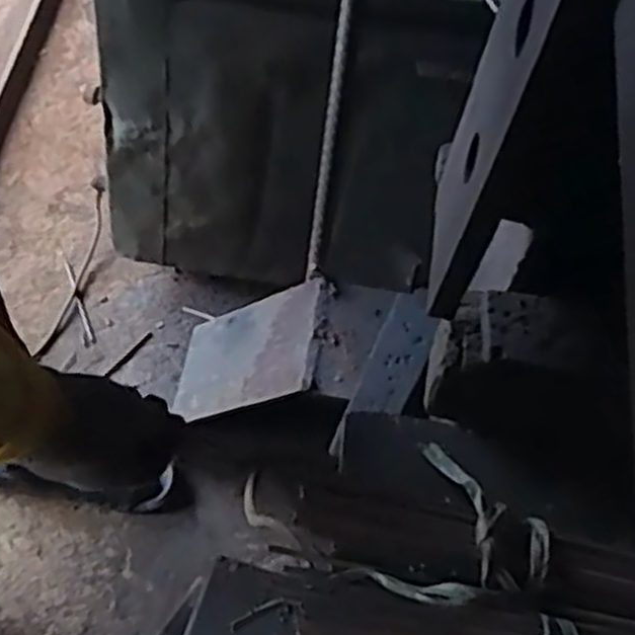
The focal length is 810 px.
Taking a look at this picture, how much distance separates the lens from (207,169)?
3.333 ft

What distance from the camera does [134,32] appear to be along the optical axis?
34.57 inches

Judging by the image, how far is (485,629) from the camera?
574 mm

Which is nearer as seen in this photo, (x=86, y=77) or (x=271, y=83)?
(x=271, y=83)

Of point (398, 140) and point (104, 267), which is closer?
point (398, 140)

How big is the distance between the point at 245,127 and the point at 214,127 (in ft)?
0.13

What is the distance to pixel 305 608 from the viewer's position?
1.839ft

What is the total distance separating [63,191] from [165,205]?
32.2 centimetres

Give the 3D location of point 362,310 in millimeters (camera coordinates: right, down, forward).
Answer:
(49, -7, 931)

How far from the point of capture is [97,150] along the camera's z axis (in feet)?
4.52

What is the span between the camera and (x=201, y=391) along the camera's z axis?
3.223ft

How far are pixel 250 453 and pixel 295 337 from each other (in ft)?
0.68

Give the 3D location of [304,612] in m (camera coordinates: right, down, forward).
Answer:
(-0.010, 0.207, 0.559)

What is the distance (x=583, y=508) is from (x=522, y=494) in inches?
2.08

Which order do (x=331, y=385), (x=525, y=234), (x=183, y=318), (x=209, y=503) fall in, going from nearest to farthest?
(x=525, y=234), (x=331, y=385), (x=209, y=503), (x=183, y=318)

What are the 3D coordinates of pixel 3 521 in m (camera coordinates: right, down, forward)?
(-0.398, 0.258, 0.985)

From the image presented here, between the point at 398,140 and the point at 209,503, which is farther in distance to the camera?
the point at 209,503

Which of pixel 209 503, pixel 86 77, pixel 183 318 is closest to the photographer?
pixel 209 503

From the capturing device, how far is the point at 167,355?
116.0 centimetres

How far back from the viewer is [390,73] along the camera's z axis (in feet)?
2.92

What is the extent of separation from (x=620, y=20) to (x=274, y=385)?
0.61 m

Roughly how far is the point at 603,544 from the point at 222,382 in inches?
18.97

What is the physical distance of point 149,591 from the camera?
0.95m
